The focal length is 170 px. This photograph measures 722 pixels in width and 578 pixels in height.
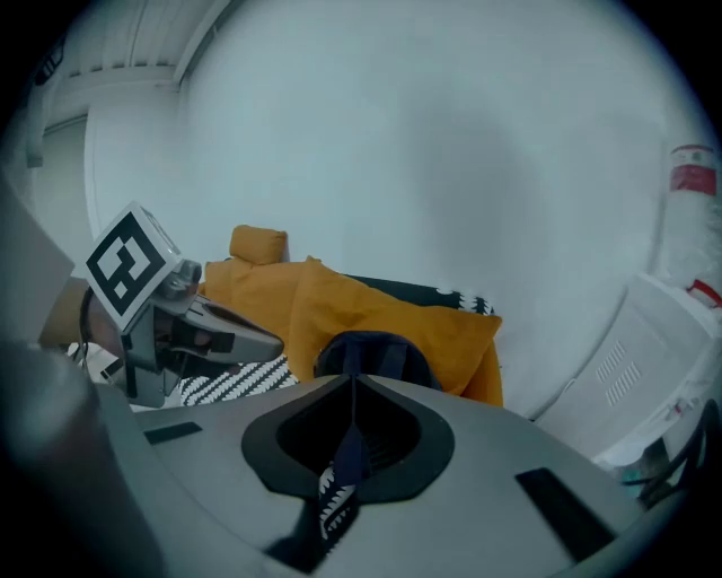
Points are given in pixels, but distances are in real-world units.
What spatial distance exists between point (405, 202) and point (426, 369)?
391 millimetres

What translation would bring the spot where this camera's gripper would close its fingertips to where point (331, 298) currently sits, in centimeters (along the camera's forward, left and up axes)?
(28.9, 6.2, 3.0)

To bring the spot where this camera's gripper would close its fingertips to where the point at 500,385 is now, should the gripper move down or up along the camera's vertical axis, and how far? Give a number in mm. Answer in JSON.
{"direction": "down", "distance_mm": 165}

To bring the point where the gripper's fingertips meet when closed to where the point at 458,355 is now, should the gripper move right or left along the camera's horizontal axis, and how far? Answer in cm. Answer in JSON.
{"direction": "right", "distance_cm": 19.8}

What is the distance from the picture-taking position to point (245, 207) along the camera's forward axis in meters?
0.74

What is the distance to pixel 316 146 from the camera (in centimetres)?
45.2

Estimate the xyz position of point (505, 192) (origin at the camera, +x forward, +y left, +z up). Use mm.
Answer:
(288, -328, 218)

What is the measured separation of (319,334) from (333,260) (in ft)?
0.96

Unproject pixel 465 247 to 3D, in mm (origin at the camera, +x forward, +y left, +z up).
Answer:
(386, -263, 103)

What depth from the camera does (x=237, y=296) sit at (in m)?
0.63

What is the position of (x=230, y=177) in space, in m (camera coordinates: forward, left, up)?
(0.723, 0.727, 0.621)

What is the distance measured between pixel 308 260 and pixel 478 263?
45.2 cm

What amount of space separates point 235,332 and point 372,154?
50.3cm

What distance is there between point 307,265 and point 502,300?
534 mm

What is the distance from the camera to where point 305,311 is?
0.40m

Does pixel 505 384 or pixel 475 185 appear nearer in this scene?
pixel 475 185

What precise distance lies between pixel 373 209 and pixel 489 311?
413 millimetres

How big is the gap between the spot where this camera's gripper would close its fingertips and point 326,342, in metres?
0.31

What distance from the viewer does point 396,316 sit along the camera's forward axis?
0.36 metres

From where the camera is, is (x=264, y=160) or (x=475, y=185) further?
(x=264, y=160)

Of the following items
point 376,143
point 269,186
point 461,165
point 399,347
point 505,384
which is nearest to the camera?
point 399,347

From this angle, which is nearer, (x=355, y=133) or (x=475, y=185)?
(x=475, y=185)

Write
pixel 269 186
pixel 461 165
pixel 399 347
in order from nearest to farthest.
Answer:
pixel 399 347 → pixel 461 165 → pixel 269 186

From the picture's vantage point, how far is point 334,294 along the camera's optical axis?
0.40 m

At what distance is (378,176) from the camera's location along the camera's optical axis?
415mm

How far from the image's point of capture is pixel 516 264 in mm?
334

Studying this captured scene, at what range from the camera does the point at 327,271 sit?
1.474ft
